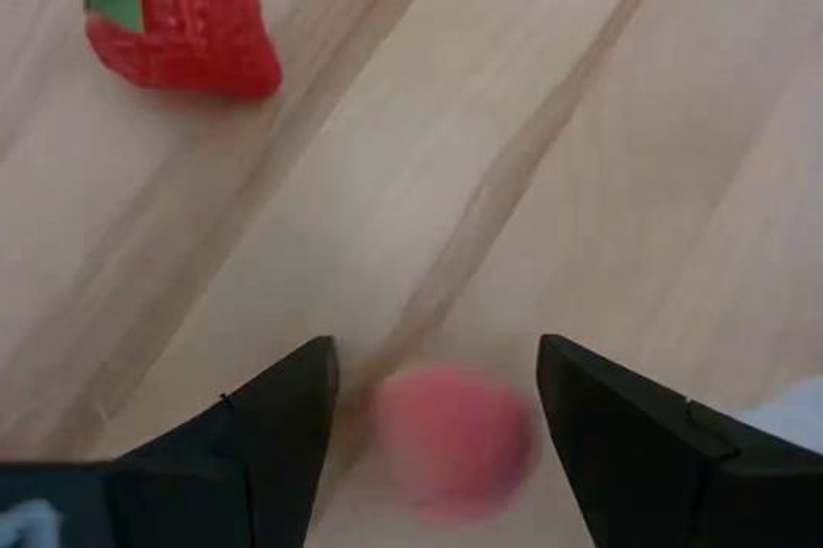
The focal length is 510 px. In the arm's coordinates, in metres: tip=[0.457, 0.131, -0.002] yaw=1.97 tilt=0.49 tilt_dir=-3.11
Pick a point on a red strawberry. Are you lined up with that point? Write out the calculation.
Red strawberry: pixel (181, 35)
Spot straight below the gripper: (428, 354)
Offset right in the image ≈ -0.050 m
Offset up in the image ≈ 0.055 m
Image right, in the arm's axes = (cos(yaw), sin(yaw)) = (cos(1.97), sin(1.97)) = (-0.389, 0.921)
Image up, in the arm's axes = (-sin(yaw), cos(yaw)) = (-0.921, -0.389)
Move = offset right · image right + offset up · image up = -0.050 · (-0.389, 0.921) + 0.055 · (-0.921, -0.389) = (-0.031, -0.067) m
New position = tip + move = (0.457, 0.131) + (-0.031, -0.067) = (0.426, 0.064) m
Distance to move = √((-0.031)² + (-0.067)²) = 0.074 m
Lined up (within 0.02 m)? 0.074 ≥ 0.02, so no
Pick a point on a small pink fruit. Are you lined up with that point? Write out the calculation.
Small pink fruit: pixel (454, 439)
Spot straight below the gripper: (428, 354)
Offset right in the image ≈ 0.006 m
Offset up in the image ≈ -0.019 m
Image right, in the arm's axes = (cos(yaw), sin(yaw)) = (cos(1.97), sin(1.97)) = (-0.389, 0.921)
Image up, in the arm's axes = (-sin(yaw), cos(yaw)) = (-0.921, -0.389)
Move = offset right · image right + offset up · image up = 0.006 · (-0.389, 0.921) + (-0.019) · (-0.921, -0.389) = (0.015, 0.013) m
New position = tip + move = (0.457, 0.131) + (0.015, 0.013) = (0.472, 0.144) m
Distance to move = √(0.015² + 0.013²) = 0.01985 m
Lined up (within 0.02 m)? 0.01985 < 0.02, so yes
